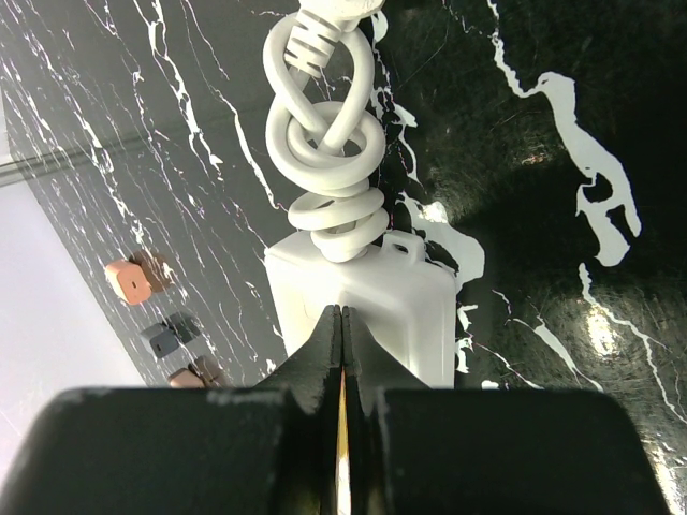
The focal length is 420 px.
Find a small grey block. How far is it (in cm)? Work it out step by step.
Position in the image: (158, 338)
Edge pixels: (151, 326), (169, 353)
Apparent span = sqrt((169 - 151)^2 + (353 - 326)^2) = 32 px
Physical span: about 3.9 cm
Depth = focal length * physical span / apparent span = 420 * 3.9 / 32 = 51.2 cm
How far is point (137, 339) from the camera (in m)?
0.675
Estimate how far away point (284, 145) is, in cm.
13.0
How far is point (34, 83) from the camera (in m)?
0.429
